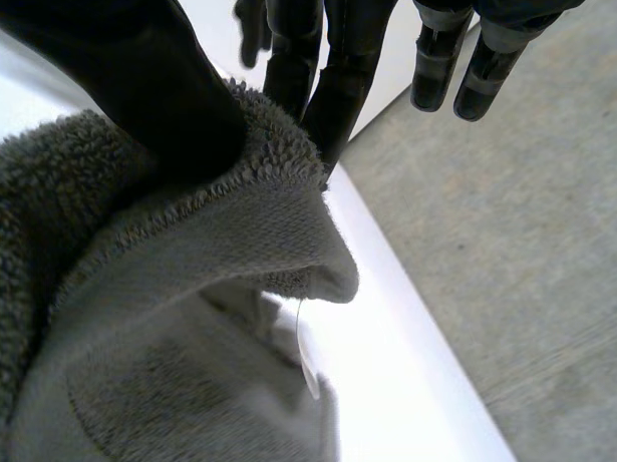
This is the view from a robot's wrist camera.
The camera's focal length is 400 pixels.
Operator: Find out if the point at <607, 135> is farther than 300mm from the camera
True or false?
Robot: True.
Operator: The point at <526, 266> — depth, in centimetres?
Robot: 56.9cm.
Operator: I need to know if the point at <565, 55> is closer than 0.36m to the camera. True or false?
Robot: False.
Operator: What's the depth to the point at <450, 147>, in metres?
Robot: 0.721m.
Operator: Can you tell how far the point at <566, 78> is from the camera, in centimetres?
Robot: 62.4cm.
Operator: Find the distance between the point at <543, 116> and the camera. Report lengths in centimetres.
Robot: 62.9cm.
